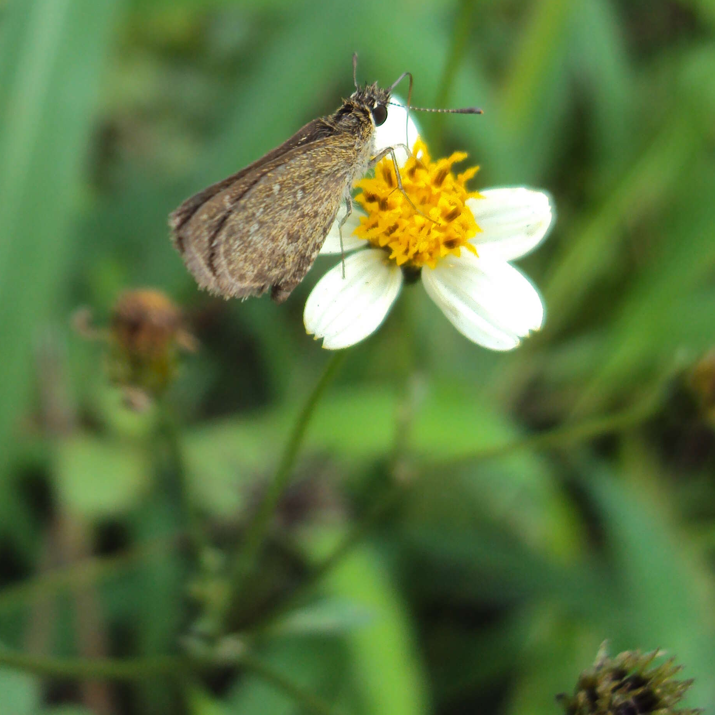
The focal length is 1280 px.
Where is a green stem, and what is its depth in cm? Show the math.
Pixel: (475, 457)
Edge pixels: (249, 629), (658, 392)
Size in the image = sqrt((658 - 249)**2 + (629 - 392)**2) = 473 px
Real size ~ 4.5 cm
Depth = focal length * real size / size in the image = 1280 * 4.5 / 473 = 12.2 cm
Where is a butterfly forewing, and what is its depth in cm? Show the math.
Pixel: (274, 210)
Edge pixels: (197, 282), (370, 119)
Size in the image = sqrt((370 - 197)**2 + (282 - 119)**2) = 238 px
Real size ~ 1.9 cm
Depth = focal length * real size / size in the image = 1280 * 1.9 / 238 = 10.2 cm
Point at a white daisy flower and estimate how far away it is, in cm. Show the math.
Pixel: (432, 254)
Edge pixels: (317, 284), (545, 234)
Size in the image = sqrt((545 - 317)**2 + (284 - 234)**2) = 233 px
Real size ~ 2.0 cm
Depth = focal length * real size / size in the image = 1280 * 2.0 / 233 = 11.0 cm
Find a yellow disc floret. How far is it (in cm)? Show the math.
Pixel: (418, 208)
Edge pixels: (363, 217), (478, 199)
Size in the image = sqrt((478 - 363)**2 + (217 - 199)**2) = 116 px
Real size ~ 1.0 cm
Depth = focal length * real size / size in the image = 1280 * 1.0 / 116 = 11.0 cm
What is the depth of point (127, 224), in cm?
18.7
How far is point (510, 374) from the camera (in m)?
0.21
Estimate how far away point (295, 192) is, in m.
0.10
